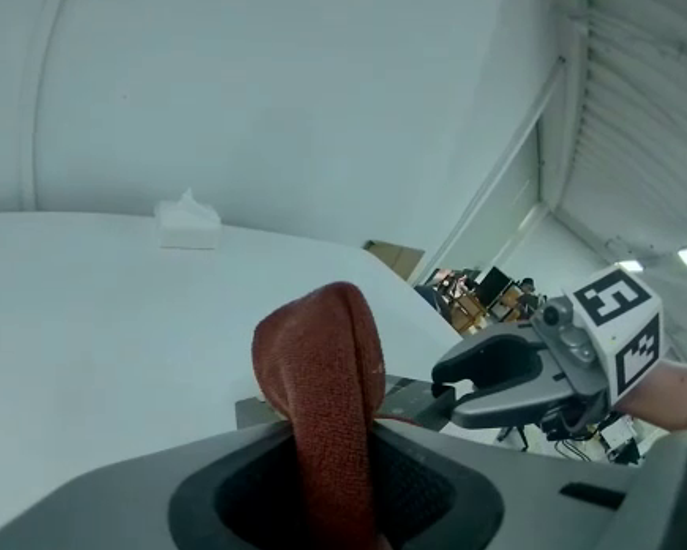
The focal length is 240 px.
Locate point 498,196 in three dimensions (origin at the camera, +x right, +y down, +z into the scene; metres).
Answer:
(1.505, -0.789, 2.103)

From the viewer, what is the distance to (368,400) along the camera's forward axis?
90 mm

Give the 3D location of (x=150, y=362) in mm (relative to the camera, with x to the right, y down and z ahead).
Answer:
(-191, 83, 183)

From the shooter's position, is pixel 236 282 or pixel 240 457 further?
pixel 236 282

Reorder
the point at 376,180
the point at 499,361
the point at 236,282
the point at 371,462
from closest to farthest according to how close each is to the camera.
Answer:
the point at 371,462 → the point at 499,361 → the point at 236,282 → the point at 376,180

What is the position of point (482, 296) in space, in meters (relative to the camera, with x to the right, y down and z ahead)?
(2.019, 0.272, 3.208)

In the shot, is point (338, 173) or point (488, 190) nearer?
point (338, 173)

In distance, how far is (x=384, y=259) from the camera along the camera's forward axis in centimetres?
119.8

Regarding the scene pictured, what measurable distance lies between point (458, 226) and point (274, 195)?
1.269 m

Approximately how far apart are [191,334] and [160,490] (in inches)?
9.39

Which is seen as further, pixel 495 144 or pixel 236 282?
pixel 495 144

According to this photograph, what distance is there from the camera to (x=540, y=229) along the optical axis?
11.515 ft

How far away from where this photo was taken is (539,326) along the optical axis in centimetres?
18.9

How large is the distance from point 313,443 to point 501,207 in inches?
117.84

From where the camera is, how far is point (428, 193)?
1.076m

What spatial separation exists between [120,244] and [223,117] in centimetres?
32.5

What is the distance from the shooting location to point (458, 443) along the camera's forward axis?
6.9cm

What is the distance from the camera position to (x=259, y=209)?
62.0cm

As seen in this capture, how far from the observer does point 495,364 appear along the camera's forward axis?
0.204 meters

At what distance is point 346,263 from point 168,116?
0.503 metres

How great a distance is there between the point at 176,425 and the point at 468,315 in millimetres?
2499

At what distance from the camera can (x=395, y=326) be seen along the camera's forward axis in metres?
0.454

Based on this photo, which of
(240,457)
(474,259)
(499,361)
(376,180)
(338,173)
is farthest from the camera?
(474,259)
